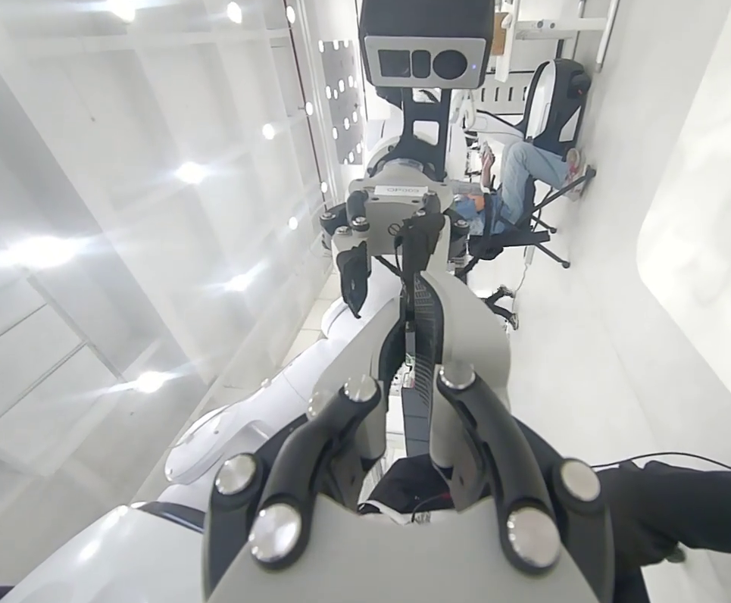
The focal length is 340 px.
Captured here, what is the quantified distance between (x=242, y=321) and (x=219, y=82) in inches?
127.25

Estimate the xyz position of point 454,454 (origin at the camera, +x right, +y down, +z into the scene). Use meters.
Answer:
(0.024, 0.041, 0.088)

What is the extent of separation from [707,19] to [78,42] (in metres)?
4.588

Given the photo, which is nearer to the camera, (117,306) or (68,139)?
(68,139)

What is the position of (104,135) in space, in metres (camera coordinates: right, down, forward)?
(-2.449, -1.588, 3.555)

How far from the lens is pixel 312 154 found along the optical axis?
665.9cm

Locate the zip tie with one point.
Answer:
(412, 266)

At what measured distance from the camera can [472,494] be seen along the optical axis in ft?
0.250

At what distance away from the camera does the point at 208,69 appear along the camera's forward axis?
4.534m

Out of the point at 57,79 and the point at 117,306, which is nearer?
the point at 57,79

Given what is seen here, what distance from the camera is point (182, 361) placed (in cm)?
447.2

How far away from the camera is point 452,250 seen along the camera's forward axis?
199mm

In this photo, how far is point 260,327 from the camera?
5547mm

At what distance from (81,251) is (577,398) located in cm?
436.1

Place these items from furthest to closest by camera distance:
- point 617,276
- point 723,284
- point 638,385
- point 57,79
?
point 57,79 → point 617,276 → point 638,385 → point 723,284

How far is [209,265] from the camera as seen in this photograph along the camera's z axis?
185.34 inches

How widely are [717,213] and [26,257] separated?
422.1 cm

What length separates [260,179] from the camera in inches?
212.52
